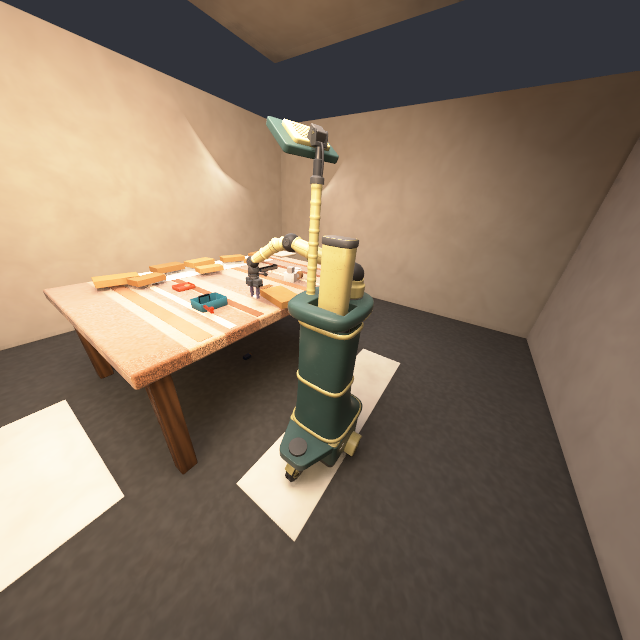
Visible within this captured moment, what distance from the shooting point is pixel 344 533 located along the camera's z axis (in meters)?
1.09

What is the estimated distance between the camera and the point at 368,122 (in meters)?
3.14

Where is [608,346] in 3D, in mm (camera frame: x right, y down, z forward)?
(1893, 174, 1476)

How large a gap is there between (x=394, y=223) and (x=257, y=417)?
321.0 centimetres

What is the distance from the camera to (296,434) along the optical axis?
1.27 meters

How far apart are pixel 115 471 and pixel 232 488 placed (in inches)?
26.85

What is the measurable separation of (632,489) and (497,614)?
823 millimetres

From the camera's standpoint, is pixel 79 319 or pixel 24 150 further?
pixel 24 150

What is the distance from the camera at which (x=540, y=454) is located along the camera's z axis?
1526 millimetres

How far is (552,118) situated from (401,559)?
3.87m

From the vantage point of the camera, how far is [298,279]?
208.5 cm

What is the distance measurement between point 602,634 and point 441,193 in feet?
11.79

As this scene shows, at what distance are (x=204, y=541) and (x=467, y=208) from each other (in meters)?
3.88

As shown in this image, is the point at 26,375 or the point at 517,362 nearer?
the point at 26,375

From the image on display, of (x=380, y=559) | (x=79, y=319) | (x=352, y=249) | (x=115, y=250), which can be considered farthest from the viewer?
(x=115, y=250)

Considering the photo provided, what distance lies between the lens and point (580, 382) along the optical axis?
162.0cm

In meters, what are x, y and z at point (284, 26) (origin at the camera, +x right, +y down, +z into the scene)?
(-0.439, -3.630, 2.783)

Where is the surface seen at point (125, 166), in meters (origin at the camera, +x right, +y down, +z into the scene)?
(-2.117, -1.670, 2.448)

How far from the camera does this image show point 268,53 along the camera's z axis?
10.862 feet

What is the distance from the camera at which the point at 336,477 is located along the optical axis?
1317 millimetres

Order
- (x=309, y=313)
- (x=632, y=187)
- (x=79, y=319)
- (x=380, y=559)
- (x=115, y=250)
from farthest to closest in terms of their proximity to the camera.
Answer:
(x=115, y=250) → (x=632, y=187) → (x=79, y=319) → (x=380, y=559) → (x=309, y=313)

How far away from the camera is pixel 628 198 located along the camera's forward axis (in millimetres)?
1847

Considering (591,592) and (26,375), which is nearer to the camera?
(591,592)
